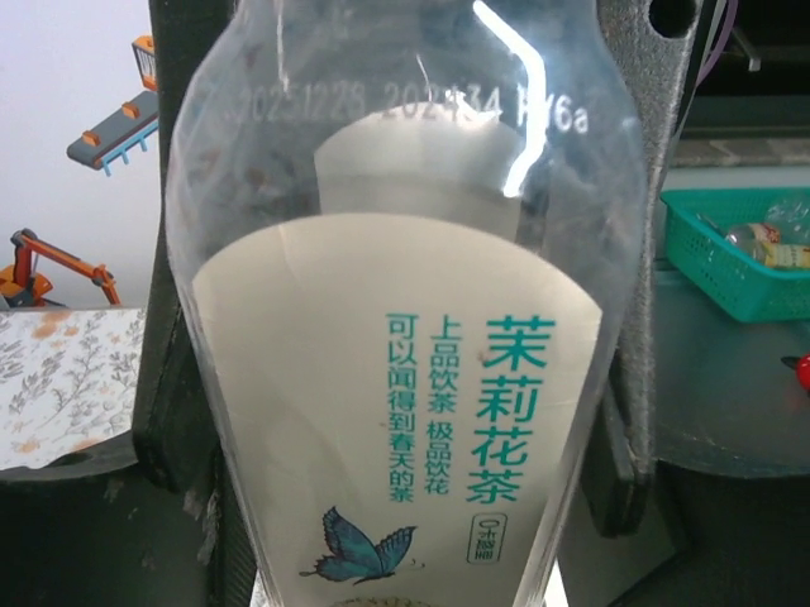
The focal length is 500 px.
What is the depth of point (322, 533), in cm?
7.7
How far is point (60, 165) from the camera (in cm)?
66.3
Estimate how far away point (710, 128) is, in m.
0.841
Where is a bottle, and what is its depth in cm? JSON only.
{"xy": [406, 186], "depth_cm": 5.6}
